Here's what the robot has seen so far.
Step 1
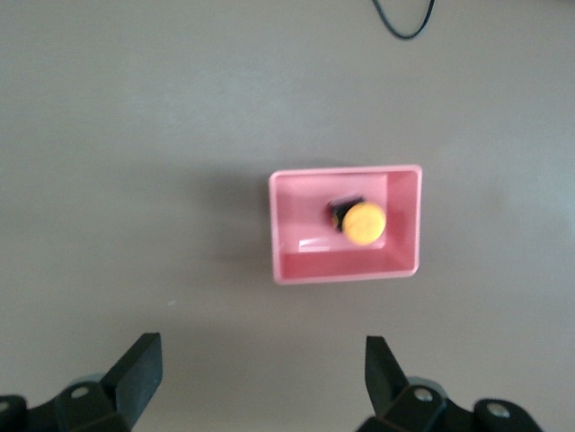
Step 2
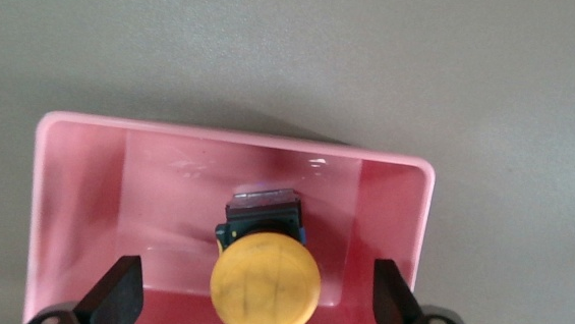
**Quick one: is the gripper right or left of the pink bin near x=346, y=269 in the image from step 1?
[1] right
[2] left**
[2] left

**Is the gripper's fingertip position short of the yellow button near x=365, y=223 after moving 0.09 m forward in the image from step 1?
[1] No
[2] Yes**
[2] Yes

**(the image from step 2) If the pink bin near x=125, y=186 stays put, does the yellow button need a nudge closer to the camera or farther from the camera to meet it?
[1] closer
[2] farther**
[2] farther

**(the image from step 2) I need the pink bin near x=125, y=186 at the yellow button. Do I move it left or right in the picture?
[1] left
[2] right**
[2] right

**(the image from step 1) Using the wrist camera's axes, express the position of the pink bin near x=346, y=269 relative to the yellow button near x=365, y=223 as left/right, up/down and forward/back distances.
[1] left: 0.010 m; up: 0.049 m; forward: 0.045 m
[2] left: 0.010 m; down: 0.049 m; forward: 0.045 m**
[2] left: 0.010 m; down: 0.049 m; forward: 0.045 m

